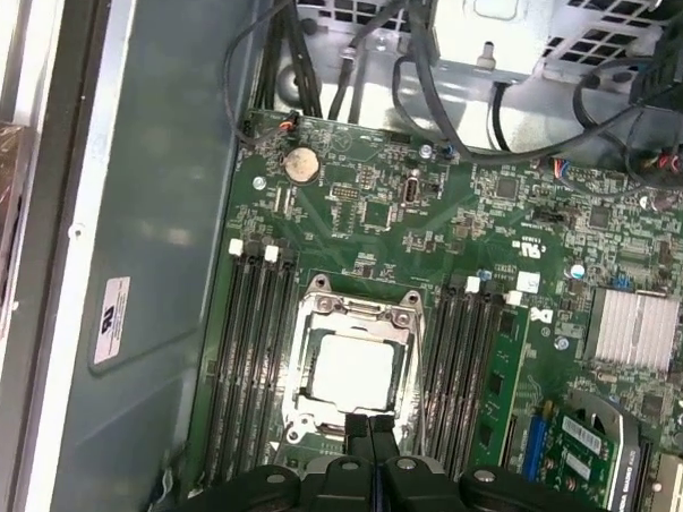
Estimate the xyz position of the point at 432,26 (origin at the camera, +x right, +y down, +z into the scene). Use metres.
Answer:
(0.038, -0.096, 0.188)

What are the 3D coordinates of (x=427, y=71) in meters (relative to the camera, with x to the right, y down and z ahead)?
(0.039, -0.083, 0.203)

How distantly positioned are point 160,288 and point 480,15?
0.589 ft

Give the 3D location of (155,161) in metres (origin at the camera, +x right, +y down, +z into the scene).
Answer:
(-0.071, -0.036, 0.171)

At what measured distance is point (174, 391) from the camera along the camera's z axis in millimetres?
246

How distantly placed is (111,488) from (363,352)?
0.138 m

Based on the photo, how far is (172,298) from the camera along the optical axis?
0.214m

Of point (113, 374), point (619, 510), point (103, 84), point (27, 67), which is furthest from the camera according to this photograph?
point (27, 67)

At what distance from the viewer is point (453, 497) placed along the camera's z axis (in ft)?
0.310

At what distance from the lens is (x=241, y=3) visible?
237 millimetres

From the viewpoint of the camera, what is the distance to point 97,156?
0.121 m

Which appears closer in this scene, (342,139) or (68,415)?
(68,415)

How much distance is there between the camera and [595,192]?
0.264 meters

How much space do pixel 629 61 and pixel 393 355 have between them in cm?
21.4

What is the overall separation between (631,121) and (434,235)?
13.6 cm

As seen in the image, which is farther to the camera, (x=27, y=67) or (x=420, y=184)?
(x=27, y=67)

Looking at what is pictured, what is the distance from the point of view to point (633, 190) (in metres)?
0.261

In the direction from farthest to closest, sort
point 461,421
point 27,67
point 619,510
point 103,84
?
1. point 27,67
2. point 461,421
3. point 619,510
4. point 103,84

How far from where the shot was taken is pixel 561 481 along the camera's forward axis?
230 millimetres

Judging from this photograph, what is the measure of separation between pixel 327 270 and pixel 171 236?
9.7cm

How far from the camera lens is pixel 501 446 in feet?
0.769

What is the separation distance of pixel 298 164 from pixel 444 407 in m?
0.167

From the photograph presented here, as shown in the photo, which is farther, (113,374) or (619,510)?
(619,510)
